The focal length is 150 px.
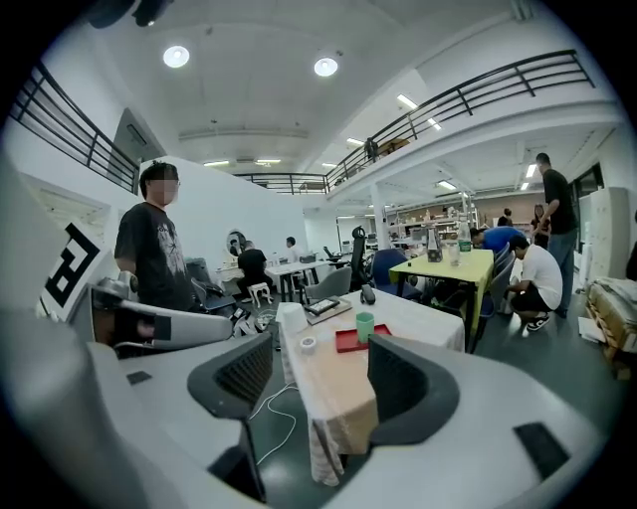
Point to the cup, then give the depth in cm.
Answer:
(363, 325), 43.9 cm

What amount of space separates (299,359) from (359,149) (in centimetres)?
503.5

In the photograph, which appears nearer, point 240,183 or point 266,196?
point 240,183

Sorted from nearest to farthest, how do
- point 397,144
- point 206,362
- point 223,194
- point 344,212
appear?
point 206,362, point 223,194, point 397,144, point 344,212

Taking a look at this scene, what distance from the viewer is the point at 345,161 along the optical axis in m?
4.440

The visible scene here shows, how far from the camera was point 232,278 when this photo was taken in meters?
2.635

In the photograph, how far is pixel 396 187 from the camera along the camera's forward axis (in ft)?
13.251

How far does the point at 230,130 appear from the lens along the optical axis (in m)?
3.478

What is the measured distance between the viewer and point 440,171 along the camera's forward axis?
286.3 centimetres

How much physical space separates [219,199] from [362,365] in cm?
337.0

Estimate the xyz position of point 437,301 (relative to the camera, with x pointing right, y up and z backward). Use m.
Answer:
(1.387, -0.495, -1.452)

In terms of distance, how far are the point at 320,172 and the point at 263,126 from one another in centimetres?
263.2

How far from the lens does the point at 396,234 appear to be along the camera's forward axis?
3755 mm

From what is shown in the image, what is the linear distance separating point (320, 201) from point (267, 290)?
161.66 inches

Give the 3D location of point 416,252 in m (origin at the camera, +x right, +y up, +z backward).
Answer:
(2.384, 0.180, -3.280)

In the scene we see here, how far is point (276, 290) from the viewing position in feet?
10.107

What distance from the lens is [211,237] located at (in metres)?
2.504

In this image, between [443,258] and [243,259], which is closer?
[443,258]
